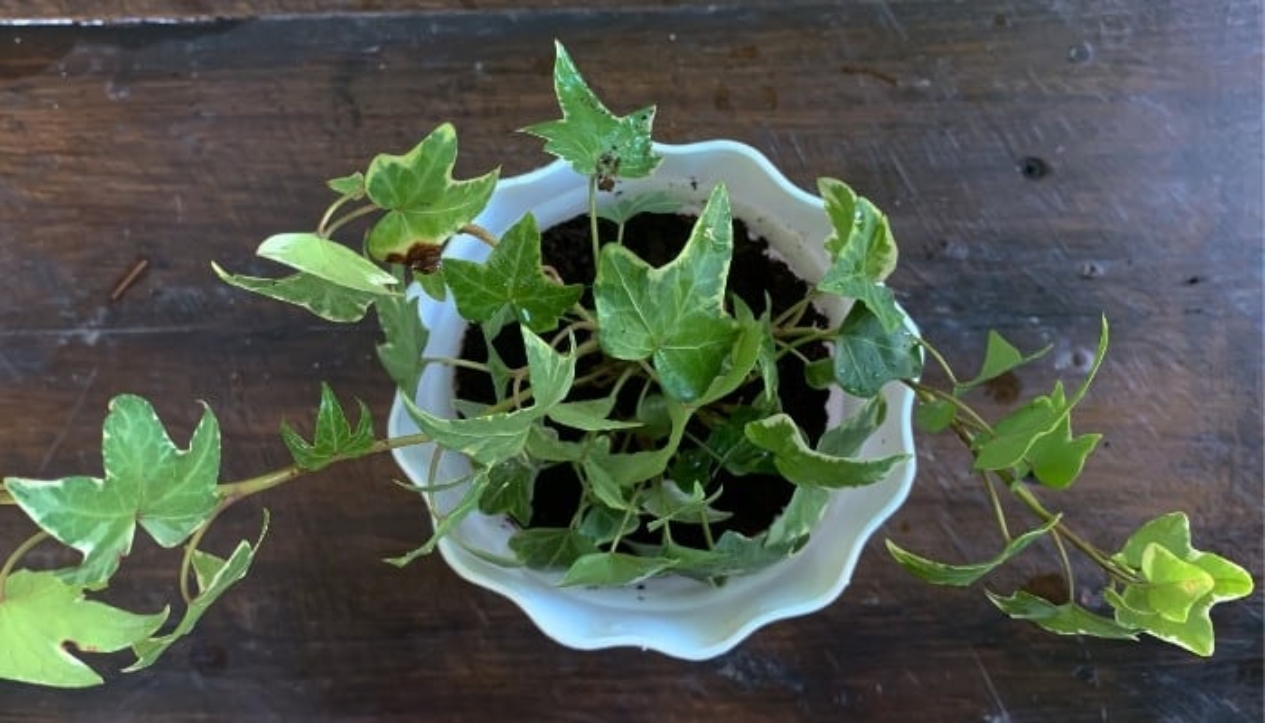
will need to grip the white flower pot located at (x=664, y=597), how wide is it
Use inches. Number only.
6.7
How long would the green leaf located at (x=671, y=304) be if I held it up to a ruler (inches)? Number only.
2.3
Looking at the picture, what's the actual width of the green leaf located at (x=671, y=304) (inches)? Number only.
1.6
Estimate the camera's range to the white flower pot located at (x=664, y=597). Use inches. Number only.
24.2
